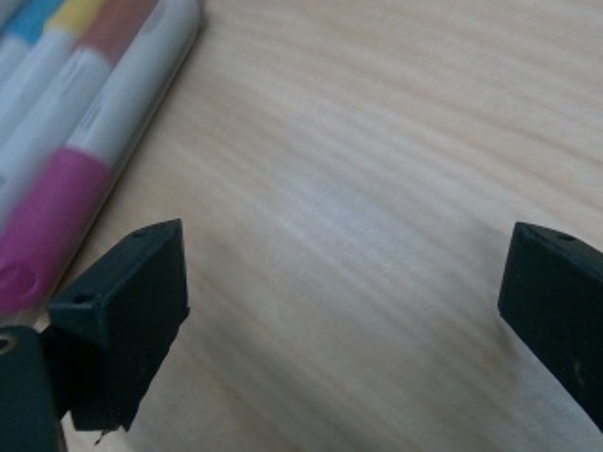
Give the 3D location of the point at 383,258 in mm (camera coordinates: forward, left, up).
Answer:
(116, -23, -9)

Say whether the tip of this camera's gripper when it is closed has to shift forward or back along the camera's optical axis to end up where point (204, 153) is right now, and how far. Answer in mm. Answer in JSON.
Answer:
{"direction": "forward", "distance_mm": 28}

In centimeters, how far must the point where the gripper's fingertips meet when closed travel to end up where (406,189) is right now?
3.2

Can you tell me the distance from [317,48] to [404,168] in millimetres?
66

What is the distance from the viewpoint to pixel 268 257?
0.391 feet

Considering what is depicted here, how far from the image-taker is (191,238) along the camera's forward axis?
0.125 metres

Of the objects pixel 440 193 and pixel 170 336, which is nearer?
pixel 170 336

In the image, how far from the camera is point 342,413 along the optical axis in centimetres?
9.8

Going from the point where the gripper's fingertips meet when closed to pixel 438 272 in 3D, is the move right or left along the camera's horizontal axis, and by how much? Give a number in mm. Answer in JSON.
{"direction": "right", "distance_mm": 28}

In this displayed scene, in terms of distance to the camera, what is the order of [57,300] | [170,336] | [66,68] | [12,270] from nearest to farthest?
[57,300]
[170,336]
[12,270]
[66,68]

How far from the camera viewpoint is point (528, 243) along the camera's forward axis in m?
0.082

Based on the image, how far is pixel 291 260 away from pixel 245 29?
108 mm

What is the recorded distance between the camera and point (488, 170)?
127 mm

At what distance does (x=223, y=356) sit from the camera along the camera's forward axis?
107 millimetres

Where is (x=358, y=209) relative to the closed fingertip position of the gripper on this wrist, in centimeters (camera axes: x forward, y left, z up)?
(1.2, -0.8, 1.1)

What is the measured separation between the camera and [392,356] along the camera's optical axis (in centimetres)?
10.3

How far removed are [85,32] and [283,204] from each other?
9.7 cm

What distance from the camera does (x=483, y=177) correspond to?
4.95 inches

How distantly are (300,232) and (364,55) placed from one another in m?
0.079

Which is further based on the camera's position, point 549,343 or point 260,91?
point 260,91

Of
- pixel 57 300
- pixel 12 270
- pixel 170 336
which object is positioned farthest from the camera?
pixel 12 270

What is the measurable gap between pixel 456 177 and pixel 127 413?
107mm

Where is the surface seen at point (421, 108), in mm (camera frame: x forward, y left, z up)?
(141, -41, 41)

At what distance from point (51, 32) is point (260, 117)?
8.1 centimetres

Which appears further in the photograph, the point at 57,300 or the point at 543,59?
the point at 543,59

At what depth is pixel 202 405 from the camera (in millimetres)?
101

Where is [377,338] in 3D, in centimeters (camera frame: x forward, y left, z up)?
(10.6, -2.0, -2.9)
